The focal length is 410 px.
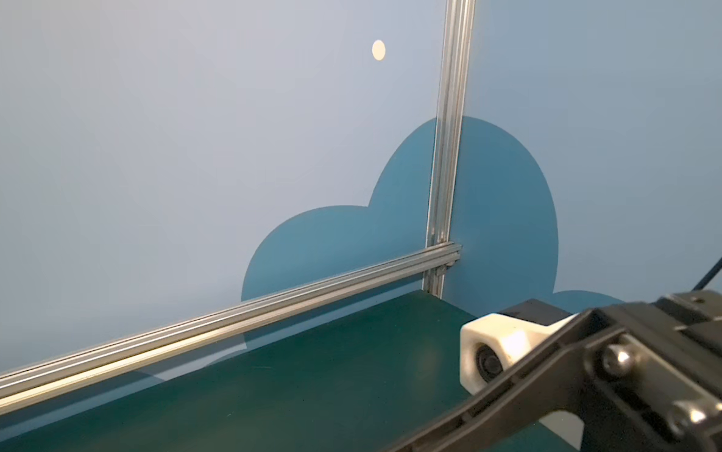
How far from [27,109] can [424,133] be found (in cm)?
53.8

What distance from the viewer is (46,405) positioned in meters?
0.490

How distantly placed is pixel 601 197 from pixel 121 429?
2.314 feet

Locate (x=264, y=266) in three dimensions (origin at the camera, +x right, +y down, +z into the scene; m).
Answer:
(-0.141, 0.062, 0.633)

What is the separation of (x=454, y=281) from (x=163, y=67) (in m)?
0.585

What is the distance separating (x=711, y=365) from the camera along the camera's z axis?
6.7 centimetres

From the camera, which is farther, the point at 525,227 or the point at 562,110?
the point at 525,227

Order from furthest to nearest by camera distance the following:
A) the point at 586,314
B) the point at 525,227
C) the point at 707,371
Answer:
the point at 525,227
the point at 586,314
the point at 707,371

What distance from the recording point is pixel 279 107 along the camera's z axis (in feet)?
1.982

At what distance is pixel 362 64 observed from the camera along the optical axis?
668mm

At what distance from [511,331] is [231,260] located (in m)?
0.512

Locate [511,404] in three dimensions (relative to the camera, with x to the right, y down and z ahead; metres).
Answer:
(0.035, 0.038, 0.087)

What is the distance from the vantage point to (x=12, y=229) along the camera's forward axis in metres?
0.460

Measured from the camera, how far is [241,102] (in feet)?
1.881

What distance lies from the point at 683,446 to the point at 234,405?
540mm

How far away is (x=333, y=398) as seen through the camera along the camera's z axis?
53.0 cm

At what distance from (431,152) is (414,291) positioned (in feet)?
0.830

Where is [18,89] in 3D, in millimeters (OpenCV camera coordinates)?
(-312, -111, 450)

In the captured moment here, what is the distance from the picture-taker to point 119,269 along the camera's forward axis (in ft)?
1.710

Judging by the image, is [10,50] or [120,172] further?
[120,172]

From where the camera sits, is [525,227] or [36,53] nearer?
[36,53]

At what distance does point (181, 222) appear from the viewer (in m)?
0.554

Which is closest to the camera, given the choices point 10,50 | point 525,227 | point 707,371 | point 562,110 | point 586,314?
point 707,371
